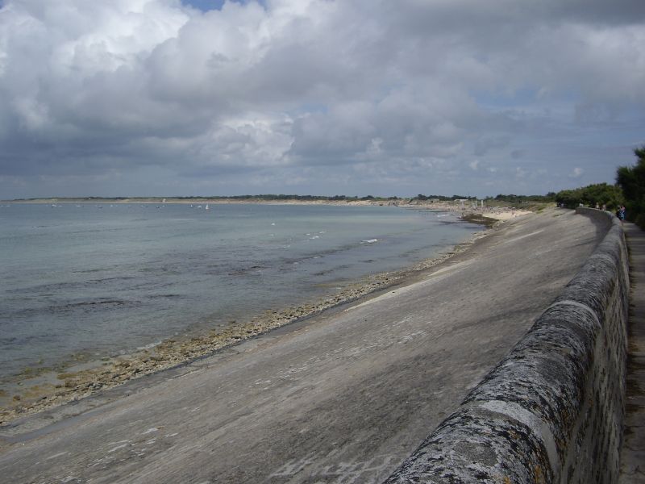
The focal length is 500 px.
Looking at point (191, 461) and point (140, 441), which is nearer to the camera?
point (191, 461)

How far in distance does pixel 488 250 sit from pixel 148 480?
3069 cm

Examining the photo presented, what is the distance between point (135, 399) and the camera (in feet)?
36.8

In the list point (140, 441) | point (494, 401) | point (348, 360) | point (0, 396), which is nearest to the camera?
point (494, 401)

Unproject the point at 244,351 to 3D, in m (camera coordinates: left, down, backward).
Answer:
(2.28, 3.19, -14.73)

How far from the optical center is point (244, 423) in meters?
7.41

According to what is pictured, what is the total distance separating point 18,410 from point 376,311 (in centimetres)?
971

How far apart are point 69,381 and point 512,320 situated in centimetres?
1126

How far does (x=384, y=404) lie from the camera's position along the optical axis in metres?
6.66

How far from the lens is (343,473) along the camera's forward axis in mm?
5062

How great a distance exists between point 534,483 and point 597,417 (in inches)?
66.8

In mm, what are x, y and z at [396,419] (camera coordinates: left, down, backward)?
(-885, 2124, -6043)

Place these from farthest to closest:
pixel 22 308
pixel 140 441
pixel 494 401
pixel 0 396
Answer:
pixel 22 308, pixel 0 396, pixel 140 441, pixel 494 401

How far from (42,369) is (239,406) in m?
9.06

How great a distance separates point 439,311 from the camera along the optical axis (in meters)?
13.0

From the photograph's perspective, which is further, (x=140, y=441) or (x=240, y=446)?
(x=140, y=441)

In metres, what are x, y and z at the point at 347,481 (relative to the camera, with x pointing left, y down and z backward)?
(-0.25, 2.32, -4.88)

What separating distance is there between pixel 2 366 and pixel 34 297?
38.9 feet

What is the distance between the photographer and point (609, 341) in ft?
14.9

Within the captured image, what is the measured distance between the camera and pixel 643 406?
519 cm

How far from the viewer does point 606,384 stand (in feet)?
12.9

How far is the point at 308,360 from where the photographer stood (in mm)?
10859
